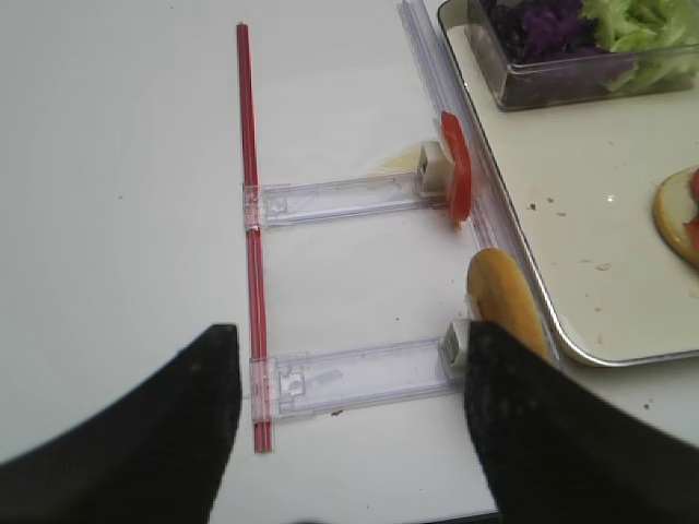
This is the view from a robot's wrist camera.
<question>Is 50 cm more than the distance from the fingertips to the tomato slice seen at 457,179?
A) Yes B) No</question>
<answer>A) Yes</answer>
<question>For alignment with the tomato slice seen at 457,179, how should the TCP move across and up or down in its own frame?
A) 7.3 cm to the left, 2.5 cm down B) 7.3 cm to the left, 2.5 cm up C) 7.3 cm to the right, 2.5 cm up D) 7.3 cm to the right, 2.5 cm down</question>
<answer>D) 7.3 cm to the right, 2.5 cm down</answer>
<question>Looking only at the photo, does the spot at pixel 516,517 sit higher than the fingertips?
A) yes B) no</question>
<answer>B) no</answer>
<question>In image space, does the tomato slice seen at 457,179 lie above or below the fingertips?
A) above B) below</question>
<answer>A) above</answer>
